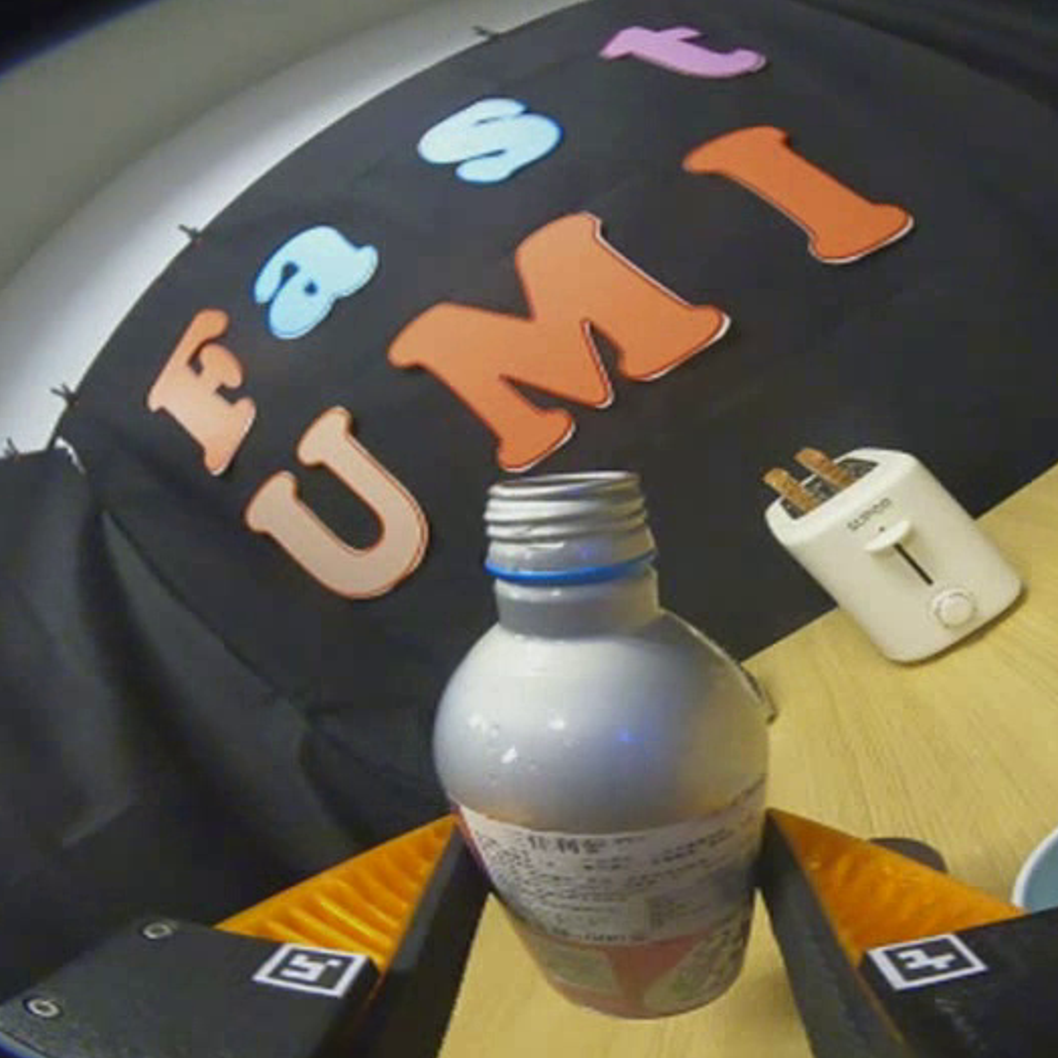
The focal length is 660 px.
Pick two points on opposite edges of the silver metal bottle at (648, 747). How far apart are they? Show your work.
Actual size ≈ 6.0 cm
Edge pixels: (432, 729), (768, 758)
Apparent size = √((768 - 432)² + (758 - 729)²) = 337 px
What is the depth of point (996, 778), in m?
0.28
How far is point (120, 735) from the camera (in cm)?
82.8
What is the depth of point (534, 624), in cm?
10.7
